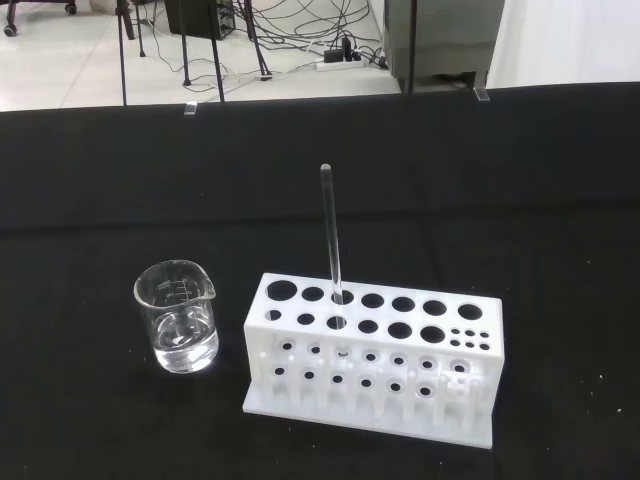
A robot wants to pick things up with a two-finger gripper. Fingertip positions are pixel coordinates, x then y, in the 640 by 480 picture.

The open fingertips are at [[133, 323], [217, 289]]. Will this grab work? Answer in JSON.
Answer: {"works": true}

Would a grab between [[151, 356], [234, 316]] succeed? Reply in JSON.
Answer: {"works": false, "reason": "slips"}

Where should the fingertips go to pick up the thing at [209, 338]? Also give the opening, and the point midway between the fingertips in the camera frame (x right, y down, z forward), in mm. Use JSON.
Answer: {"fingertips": [[129, 316], [222, 291]], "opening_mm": 90, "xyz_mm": [-142, 61, 594]}

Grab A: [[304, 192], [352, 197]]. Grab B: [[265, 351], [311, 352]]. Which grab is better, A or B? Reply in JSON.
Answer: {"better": "A", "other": "too_narrow"}

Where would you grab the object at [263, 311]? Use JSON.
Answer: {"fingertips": [[339, 214], [341, 186]]}

